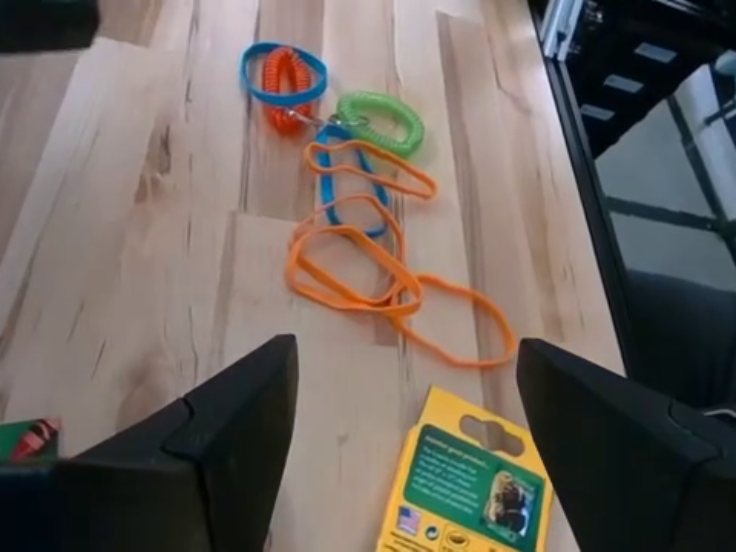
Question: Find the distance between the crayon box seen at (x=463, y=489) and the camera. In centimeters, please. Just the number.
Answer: 21.0

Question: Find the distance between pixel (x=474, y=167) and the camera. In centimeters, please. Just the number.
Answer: 31.9

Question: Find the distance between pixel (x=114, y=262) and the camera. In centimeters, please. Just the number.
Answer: 21.9

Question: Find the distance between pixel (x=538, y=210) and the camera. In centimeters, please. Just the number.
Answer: 31.9

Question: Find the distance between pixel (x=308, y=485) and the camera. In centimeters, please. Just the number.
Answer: 20.2

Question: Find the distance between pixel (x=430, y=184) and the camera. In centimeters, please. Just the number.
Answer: 29.5

